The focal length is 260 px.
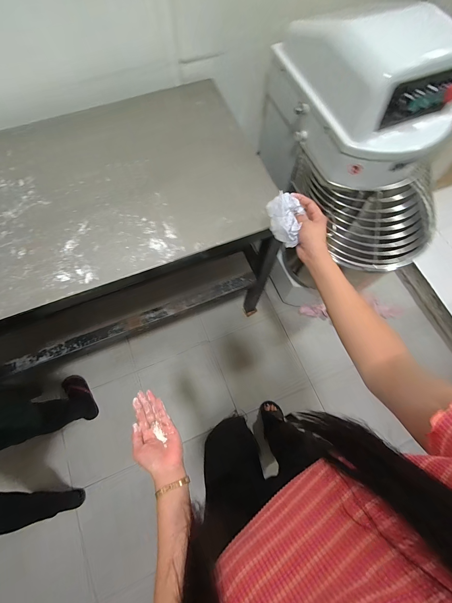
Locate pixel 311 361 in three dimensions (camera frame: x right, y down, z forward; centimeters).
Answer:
(44.5, 31.0, 133.8)

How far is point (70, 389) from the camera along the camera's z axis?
1.210 m

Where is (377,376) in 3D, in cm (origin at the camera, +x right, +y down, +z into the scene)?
(20.9, 10.3, 35.6)

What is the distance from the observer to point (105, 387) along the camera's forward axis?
1.238 meters

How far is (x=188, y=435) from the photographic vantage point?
1.240 meters

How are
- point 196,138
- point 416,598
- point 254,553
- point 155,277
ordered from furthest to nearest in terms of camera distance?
point 155,277 → point 196,138 → point 254,553 → point 416,598

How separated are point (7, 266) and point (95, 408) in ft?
2.849

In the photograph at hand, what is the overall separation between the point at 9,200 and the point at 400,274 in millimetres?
1738

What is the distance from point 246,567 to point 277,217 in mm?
519

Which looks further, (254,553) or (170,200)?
(170,200)

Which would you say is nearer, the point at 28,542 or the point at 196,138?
the point at 196,138

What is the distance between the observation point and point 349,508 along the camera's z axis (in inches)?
8.46

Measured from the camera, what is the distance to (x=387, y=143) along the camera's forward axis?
2.350ft

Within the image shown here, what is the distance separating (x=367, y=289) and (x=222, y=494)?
1.246 m

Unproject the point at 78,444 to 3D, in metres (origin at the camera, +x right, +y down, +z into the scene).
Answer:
(-0.665, 0.645, 1.167)

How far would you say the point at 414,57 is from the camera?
740 millimetres

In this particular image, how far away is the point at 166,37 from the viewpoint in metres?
0.760

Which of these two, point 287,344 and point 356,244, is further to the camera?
point 287,344

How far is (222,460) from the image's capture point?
0.728m

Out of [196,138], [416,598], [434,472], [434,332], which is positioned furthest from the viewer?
[434,332]

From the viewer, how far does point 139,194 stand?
700 mm

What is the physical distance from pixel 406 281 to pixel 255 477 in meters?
1.321

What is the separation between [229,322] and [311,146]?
0.879 meters
